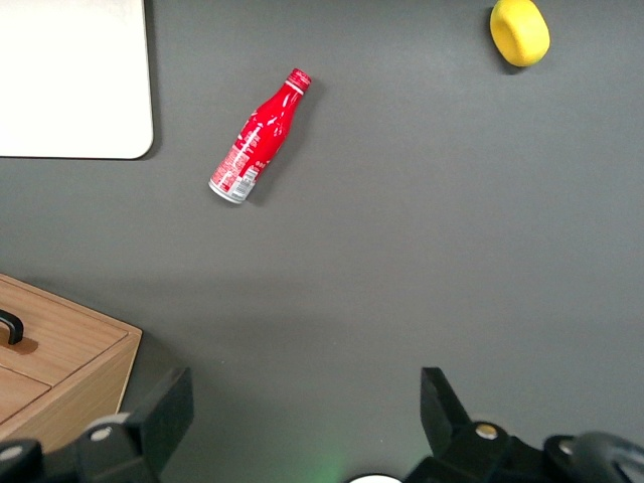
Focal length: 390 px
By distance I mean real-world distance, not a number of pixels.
Measured point to point, pixel column 118, row 326 and pixel column 262, row 172 are 0.322 meters apart.
Measured point to point, pixel column 169, row 366 and pixel column 24, row 55 are 0.488 meters apart.
Measured point to point, pixel column 55, row 394 and pixel column 621, row 290 are 0.741 meters apart.
Of pixel column 55, row 394 and pixel column 24, row 55, the camera is farther from pixel column 24, row 55.
The z-distance from the camera to pixel column 118, row 326 is 0.584 meters.
